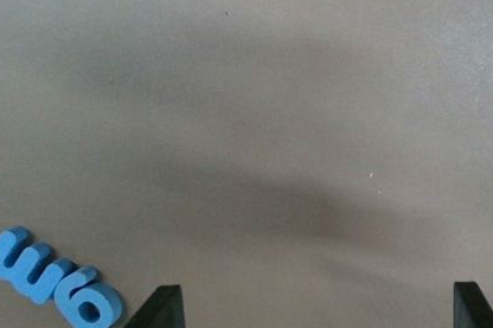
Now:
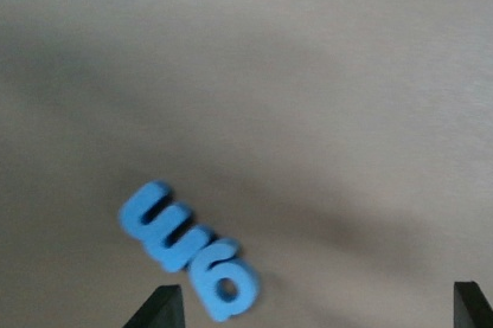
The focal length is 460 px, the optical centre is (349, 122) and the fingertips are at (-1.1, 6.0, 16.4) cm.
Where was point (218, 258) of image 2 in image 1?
[76, 286]
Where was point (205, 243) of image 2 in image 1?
[63, 275]
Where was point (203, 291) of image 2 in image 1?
[68, 316]
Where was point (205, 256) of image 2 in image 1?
[65, 286]
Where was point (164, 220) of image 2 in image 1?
[23, 261]
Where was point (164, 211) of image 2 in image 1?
[21, 253]
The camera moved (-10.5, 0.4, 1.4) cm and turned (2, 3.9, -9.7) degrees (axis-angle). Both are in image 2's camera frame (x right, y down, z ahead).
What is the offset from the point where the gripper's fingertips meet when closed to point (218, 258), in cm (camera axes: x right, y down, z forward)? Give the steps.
In image 1: (76, 286)
Lens distortion: small
Without the rotation = (76, 286) rotated by (-2, -3.9, 9.7) degrees = (1, 258)
Shift in x = 1 - 218 = -217 px
Pixels from centre = 1 - 349 = -348 px
Depth = (focal length * move right - pixels from centre * move ahead) / shift = (460 * (-10.5) - (-348) * 1.4) / (-217) = (-4830 - (-487.2)) / (-217) = -4342.8 / (-217) = 20.0 cm
Right of the camera = (x - centre x) * depth / focal length = (218 - 349) * 20.0 / 460 = -5.7 cm
Down from the camera = (y - centre y) * depth / focal length = (258 - 122) * 20.0 / 460 = 5.9 cm
Offset = (right, down, depth) - fingertips = (-5.7, 5.9, 20.0) - (-1.1, 6.0, 16.4) = (-4.6, -0.1, 3.6) cm
Between the fingers? no
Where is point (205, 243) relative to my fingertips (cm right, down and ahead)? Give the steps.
In image 1: (63, 275)
Lens distortion: small
Without the rotation = (63, 275) rotated by (-2, -3.9, 9.7) degrees = (-11, 244)
Shift in x = -11 - 205 = -216 px
Pixels from centre = -11 - 349 = -360 px
Depth = (focal length * move right - pixels from centre * move ahead) / shift = (460 * (-10.5) - (-360) * 1.4) / (-216) = (-4830 - (-504)) / (-216) = -4326 / (-216) = 20.0 cm
Right of the camera = (x - centre x) * depth / focal length = (205 - 349) * 20.0 / 460 = -6.3 cm
Down from the camera = (y - centre y) * depth / focal length = (243 - 122) * 20.0 / 460 = 5.3 cm
Offset = (right, down, depth) - fingertips = (-6.3, 5.3, 20.0) - (-1.1, 6.0, 16.4) = (-5.2, -0.7, 3.6) cm
Between the fingers? no
